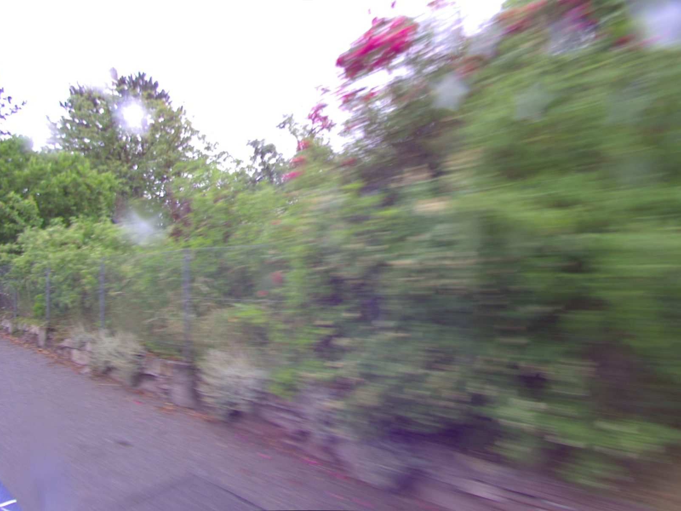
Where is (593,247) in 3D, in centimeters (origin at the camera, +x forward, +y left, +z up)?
(195, -110, 4)

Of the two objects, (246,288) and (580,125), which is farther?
(246,288)

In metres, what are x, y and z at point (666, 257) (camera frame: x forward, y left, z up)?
(1.81, -1.31, -0.01)

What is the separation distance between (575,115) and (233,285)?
4.46m

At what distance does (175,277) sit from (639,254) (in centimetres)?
560

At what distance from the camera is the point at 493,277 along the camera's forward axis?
7.69 ft

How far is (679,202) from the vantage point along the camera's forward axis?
6.55 feet

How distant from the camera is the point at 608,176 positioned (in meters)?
2.28

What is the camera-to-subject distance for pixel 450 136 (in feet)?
10.8

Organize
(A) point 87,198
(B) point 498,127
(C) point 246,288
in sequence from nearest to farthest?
(B) point 498,127
(C) point 246,288
(A) point 87,198

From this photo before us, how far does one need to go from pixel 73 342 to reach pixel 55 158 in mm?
5029

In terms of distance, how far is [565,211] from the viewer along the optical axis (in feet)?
5.44

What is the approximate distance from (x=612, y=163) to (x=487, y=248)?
0.71m

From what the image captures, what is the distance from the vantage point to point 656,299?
1.68 metres

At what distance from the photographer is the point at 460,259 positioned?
230cm

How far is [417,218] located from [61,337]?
11.8 meters

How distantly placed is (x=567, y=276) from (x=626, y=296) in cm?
23

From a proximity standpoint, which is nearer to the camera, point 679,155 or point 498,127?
point 679,155

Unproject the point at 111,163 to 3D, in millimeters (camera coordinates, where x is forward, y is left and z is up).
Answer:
(19241, 10773, 4213)

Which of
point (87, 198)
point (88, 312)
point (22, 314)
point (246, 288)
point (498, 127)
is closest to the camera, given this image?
point (498, 127)

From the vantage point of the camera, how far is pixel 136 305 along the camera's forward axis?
6711 millimetres

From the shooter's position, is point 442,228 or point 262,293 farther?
point 262,293

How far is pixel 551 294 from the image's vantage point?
2198 millimetres
